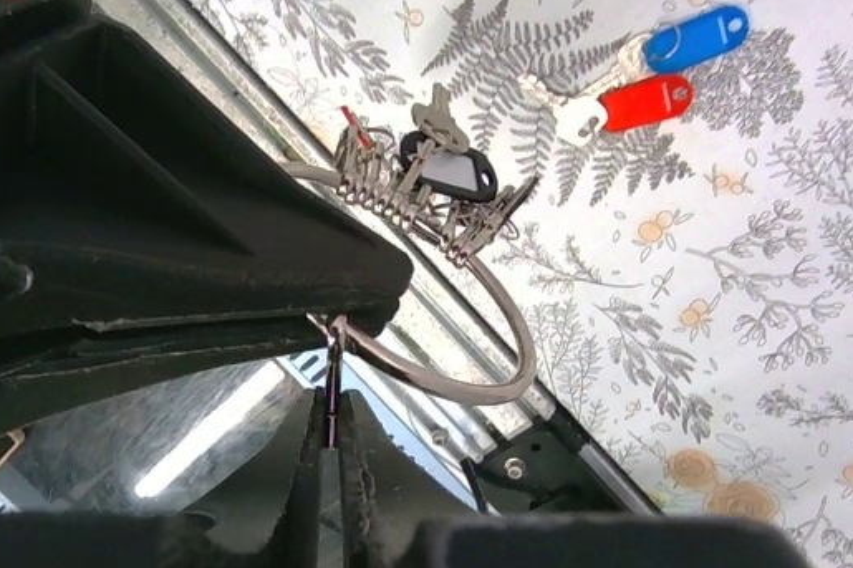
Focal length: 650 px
the blue key located at (711, 35) offset left or right of the fingertips (cm; count right as positive) ... 18.8
the red key located at (658, 98) L/R of the fingertips ... right
jaw tips to the red key located at (658, 98) forward along the gripper's axis (cm) ... 21.8
distance from camera to the blue key located at (711, 35) (cm) ... 32.0
